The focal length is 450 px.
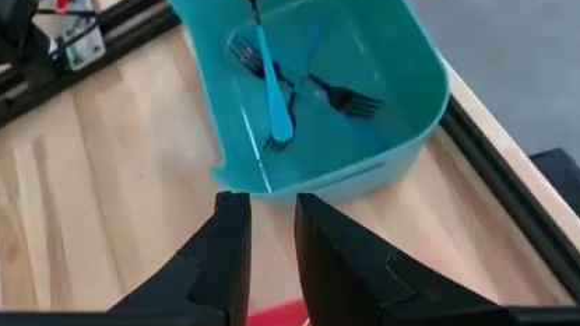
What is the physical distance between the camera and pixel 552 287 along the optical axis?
0.38 metres

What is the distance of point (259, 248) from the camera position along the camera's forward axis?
435mm

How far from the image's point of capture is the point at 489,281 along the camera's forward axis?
0.39 metres

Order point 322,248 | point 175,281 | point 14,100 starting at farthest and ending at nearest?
point 14,100, point 322,248, point 175,281

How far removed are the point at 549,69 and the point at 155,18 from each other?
117.9 cm

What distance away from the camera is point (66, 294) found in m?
0.46

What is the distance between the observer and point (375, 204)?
0.43 m

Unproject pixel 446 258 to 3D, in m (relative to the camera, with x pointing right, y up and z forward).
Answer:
(0.129, -0.079, 0.400)

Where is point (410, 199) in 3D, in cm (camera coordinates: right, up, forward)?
(10.6, -3.2, 42.4)

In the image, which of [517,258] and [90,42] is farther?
[90,42]

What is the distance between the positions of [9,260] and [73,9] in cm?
33.4

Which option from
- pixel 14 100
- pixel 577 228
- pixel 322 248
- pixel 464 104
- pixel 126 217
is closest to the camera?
pixel 322 248

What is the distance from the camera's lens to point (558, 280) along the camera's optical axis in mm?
378

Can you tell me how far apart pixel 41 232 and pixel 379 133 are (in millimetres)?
385

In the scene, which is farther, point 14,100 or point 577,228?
point 14,100

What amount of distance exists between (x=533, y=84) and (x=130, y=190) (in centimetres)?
120.9

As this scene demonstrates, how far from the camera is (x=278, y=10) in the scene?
525mm

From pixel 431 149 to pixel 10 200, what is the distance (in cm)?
47.8

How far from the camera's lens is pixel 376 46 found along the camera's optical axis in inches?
18.01

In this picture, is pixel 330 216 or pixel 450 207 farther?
pixel 450 207

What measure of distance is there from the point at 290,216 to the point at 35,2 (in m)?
0.38

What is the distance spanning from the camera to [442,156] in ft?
1.42

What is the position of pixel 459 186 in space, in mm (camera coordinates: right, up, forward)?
(147, -20, 419)
